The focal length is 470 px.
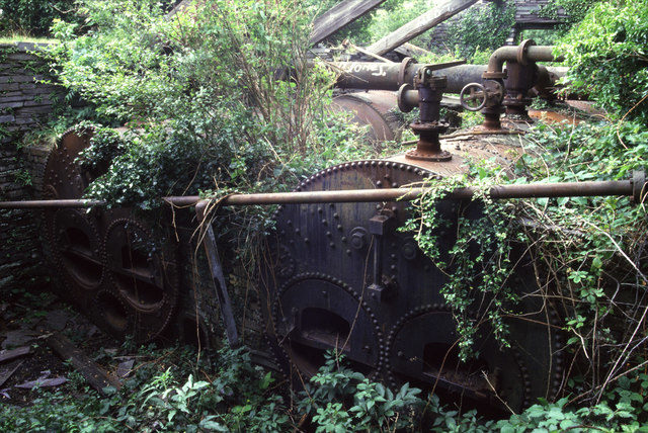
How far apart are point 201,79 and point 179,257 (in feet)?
6.39

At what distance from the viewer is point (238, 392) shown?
4094 millimetres

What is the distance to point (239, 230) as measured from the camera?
4324 millimetres

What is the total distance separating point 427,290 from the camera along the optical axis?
3143 millimetres

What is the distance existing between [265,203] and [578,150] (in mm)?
2153

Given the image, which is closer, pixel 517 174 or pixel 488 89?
pixel 517 174

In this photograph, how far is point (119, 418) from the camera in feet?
12.3

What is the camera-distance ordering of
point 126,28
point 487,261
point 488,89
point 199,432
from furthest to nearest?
point 126,28 → point 488,89 → point 199,432 → point 487,261

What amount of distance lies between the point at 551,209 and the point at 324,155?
2511mm

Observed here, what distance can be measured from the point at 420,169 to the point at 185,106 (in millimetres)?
2554

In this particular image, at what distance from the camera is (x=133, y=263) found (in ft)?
19.5

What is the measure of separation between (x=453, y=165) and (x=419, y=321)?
3.56ft

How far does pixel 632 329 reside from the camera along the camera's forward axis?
2.47 meters

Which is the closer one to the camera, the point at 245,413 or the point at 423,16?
the point at 245,413

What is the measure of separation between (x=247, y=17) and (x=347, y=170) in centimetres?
205

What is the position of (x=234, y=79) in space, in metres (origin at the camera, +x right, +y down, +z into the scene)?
(-0.87, -1.33, 4.59)

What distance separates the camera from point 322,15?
836 centimetres

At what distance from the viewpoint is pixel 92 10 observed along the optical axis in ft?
22.8

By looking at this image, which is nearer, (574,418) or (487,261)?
(574,418)

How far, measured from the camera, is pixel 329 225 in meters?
3.60

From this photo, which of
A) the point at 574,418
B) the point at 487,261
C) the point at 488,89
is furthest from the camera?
the point at 488,89

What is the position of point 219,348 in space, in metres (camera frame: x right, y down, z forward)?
(-1.14, 1.43, 5.15)

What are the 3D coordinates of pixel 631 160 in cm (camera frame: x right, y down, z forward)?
(165, -30, 254)
